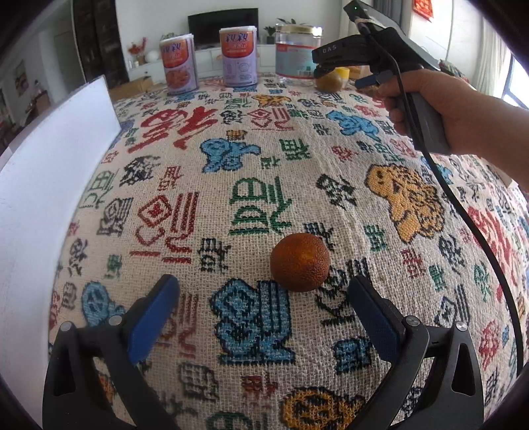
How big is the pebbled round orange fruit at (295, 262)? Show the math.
Actual size ≈ 3.0 cm
Opposite edges: (270, 262), (329, 262)
Size in pixels = 329 − 270 = 59 px
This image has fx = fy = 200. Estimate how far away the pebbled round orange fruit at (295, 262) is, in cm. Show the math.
Distance from the camera = focal length × actual size / size in pixels = 200 × 3.0 / 59 = 10.2 cm
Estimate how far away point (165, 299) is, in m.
0.087
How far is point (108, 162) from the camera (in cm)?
19.1
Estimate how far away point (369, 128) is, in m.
0.225
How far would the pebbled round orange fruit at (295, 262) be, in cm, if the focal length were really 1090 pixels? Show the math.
Distance from the camera = focal length × actual size / size in pixels = 1090 × 3.0 / 59 = 55.4 cm
